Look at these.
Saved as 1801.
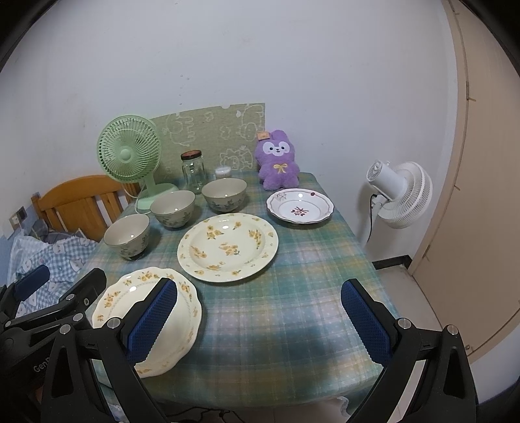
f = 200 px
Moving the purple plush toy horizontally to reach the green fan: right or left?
left
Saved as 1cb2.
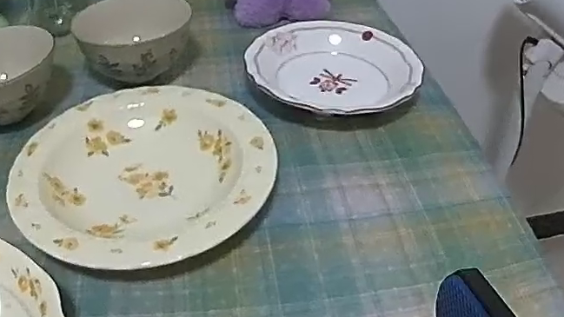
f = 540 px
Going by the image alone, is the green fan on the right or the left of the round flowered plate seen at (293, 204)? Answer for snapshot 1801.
left
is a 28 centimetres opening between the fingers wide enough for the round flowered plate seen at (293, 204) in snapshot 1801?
yes
